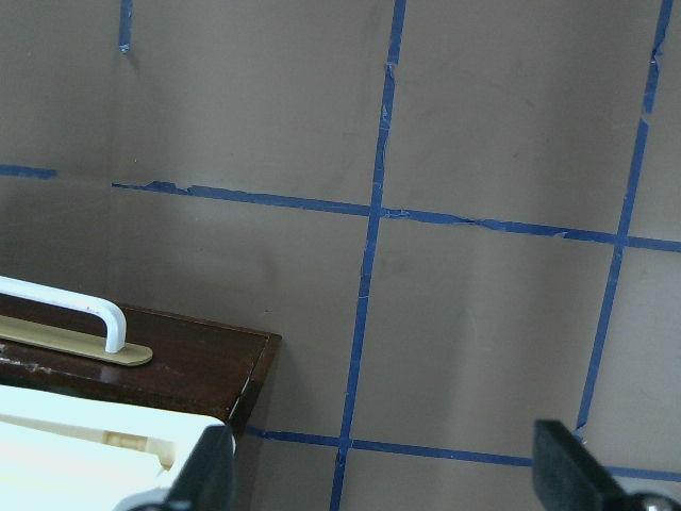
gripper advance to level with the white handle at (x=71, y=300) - 0.155 m
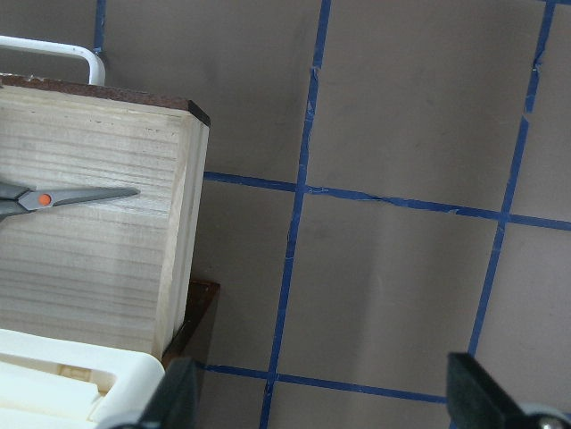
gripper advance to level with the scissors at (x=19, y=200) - 0.214 m
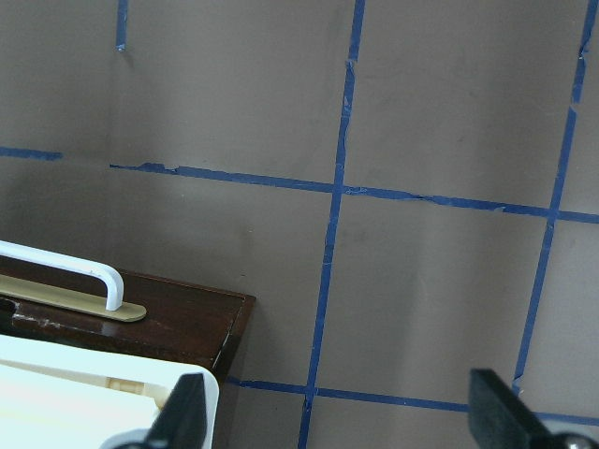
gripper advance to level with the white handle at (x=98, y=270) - 0.164 m
